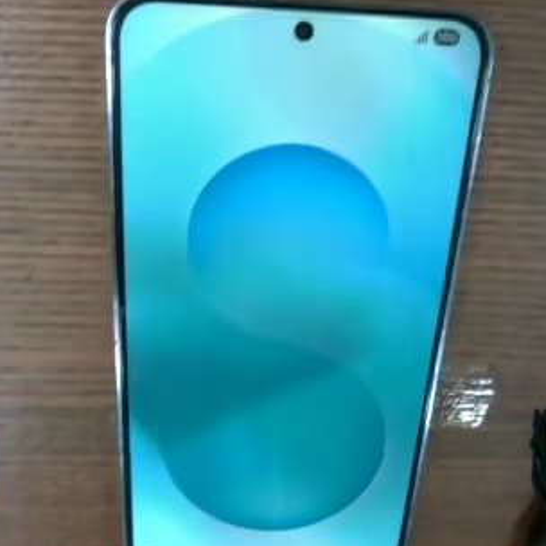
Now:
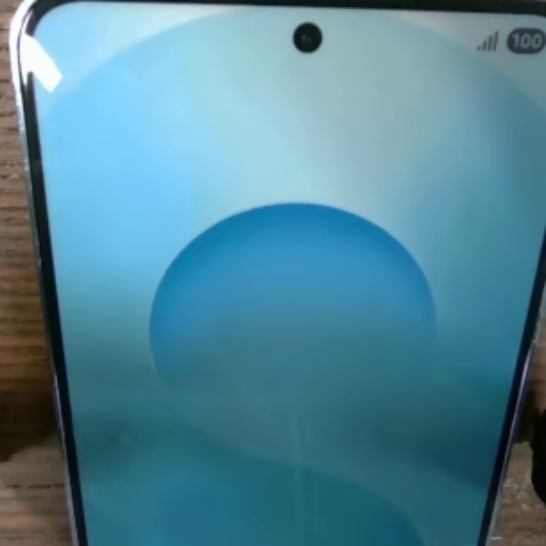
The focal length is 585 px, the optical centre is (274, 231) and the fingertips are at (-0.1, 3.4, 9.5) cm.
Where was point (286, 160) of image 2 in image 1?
[286, 113]
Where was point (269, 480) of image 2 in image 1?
[271, 356]
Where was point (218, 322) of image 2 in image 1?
[236, 233]
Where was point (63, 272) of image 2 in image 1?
[129, 192]
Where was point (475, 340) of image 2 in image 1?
[416, 249]
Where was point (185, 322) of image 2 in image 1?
[214, 231]
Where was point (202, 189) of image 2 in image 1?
[228, 132]
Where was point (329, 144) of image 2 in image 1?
[317, 103]
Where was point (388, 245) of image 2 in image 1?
[357, 176]
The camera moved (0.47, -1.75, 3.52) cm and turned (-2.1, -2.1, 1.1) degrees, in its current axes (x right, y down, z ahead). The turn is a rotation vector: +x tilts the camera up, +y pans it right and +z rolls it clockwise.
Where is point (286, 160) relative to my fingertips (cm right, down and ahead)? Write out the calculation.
Match in image 1: (286, 113)
Lens distortion: small
Corrected for the turn = (286, 113) rotated by (2.1, 2.1, -1.1) degrees = (305, 90)
Parallax in y = 90 - 160 = -70 px
Pixels from centre = 90 - 231 = -141 px
Depth = (focal length * move down - pixels from centre * move ahead) / parallax = (585 * (-1.75) - (-141) * 3.52) / (-70) = (-1023.75 - (-496.32)) / (-70) = -527.43 / (-70) = 7.5 cm
Right of the camera = (x - centre x) * depth / focal length = (286 - 274) * 7.5 / 585 = 0.2 cm
Down from the camera = (y - centre y) * depth / focal length = (160 - 231) * 7.5 / 585 = -0.9 cm
From the fingertips = (right, down, depth) - fingertips = (0.2, -0.9, 7.5) - (-0.1, 3.4, 9.5) = (0.3, -4.3, -2.0) cm
Would closing now pinch that exact spot? no
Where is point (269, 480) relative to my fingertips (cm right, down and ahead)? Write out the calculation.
Match in image 1: (271, 356)
Lens distortion: small
Corrected for the turn = (271, 356) rotated by (2.1, 2.1, -1.1) degrees = (295, 334)
Parallax in y = 334 - 480 = -146 px
Pixels from centre = 334 - 231 = 103 px
Depth = (focal length * move down - pixels from centre * move ahead) / parallax = (585 * (-1.75) - 103 * 3.52) / (-146) = (-1023.75 - 362.56) / (-146) = -1386.31 / (-146) = 9.5 cm
Right of the camera = (x - centre x) * depth / focal length = (269 - 274) * 9.5 / 585 = -0.1 cm
Down from the camera = (y - centre y) * depth / focal length = (480 - 231) * 9.5 / 585 = 4.0 cm
From the fingertips = (right, down, depth) - fingertips = (-0.1, 4.0, 9.5) - (-0.1, 3.4, 9.5) = (0.0, 0.6, 0.0) cm
Would closing now pinch that exact spot? yes
